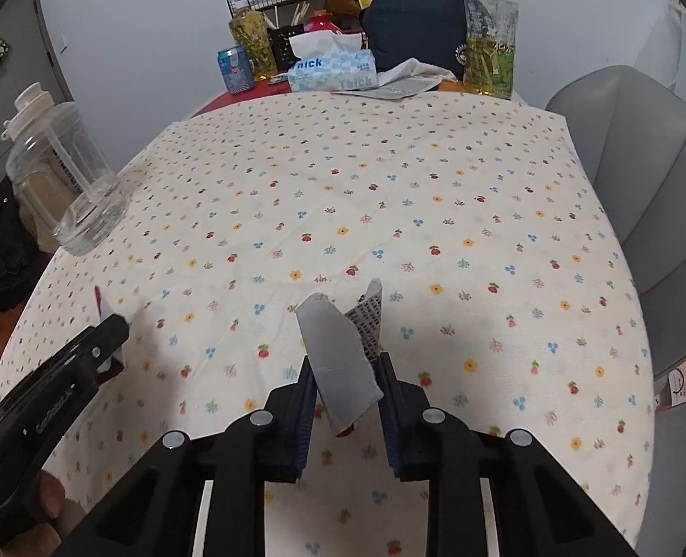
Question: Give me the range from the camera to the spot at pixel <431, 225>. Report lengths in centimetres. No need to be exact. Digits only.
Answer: 20

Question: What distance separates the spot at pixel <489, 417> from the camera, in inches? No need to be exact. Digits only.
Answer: 5

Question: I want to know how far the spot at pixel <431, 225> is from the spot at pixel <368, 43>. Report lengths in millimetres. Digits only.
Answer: 458

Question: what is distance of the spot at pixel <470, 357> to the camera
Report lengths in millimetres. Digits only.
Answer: 142

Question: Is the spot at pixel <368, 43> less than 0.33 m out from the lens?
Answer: No.

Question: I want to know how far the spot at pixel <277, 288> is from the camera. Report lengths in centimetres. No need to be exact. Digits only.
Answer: 19

